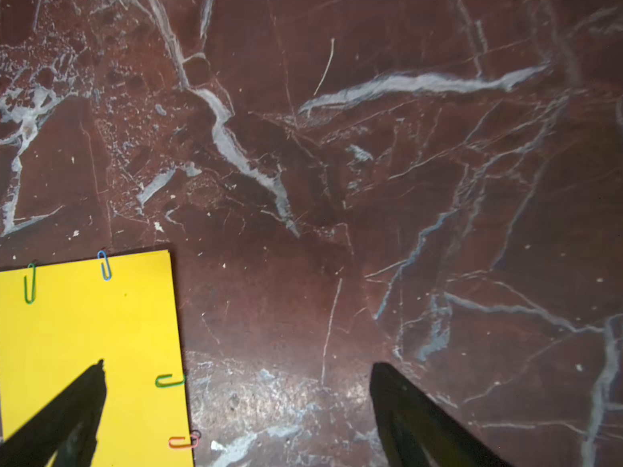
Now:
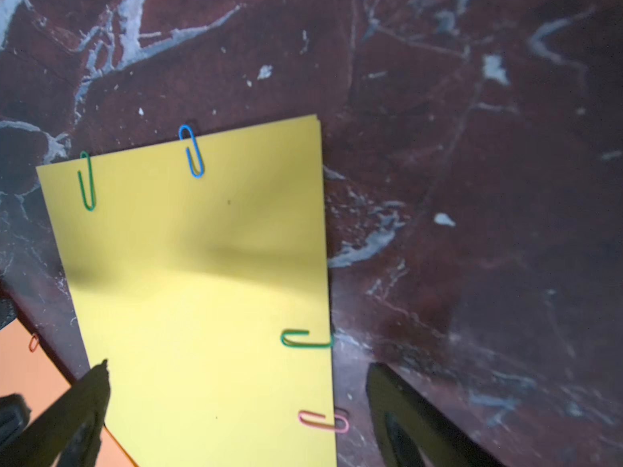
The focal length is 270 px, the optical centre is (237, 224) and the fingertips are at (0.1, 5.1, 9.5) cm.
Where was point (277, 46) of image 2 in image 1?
[80, 222]
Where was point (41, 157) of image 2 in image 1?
out of view
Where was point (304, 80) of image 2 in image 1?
[92, 236]
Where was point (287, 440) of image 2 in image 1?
[162, 462]
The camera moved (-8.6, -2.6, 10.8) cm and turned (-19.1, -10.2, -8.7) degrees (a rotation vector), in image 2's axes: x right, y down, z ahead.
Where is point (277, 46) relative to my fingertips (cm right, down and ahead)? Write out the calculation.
Match in image 1: (80, 222)
Lens distortion: small
Without the rotation = (80, 222) rotated by (19.1, 10.2, 8.7) degrees = (139, 112)
Disparity in x = 139 - 277 = -138 px
Pixels from centre = 139 - 237 = -98 px
Depth = (focal length * move right - pixels from centre * move ahead) / disparity = (270 * (-8.6) - (-98) * 10.8) / (-138) = (-2322 - (-1058.4)) / (-138) = -1263.6 / (-138) = 9.2 cm
Right of the camera ~ 1.4 cm
Down from the camera ~ -5.6 cm
Offset = (right, down, depth) - fingertips = (1.4, -5.6, 9.2) - (0.1, 5.1, 9.5) = (1.3, -10.7, -0.3) cm
Would closing now pinch that exact spot? no
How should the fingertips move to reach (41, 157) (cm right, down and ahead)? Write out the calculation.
Match in image 1: out of view, so can't triangulate
Estimated depth ~ 15.0 cm
Right of the camera ~ -10.9 cm
Down from the camera ~ -3.5 cm
Offset = (right, down, depth) - fingertips = (-10.9, -3.5, 15.0) - (0.1, 5.1, 9.5) = (-11.0, -8.6, 5.5) cm
Would closing now pinch that exact spot? no
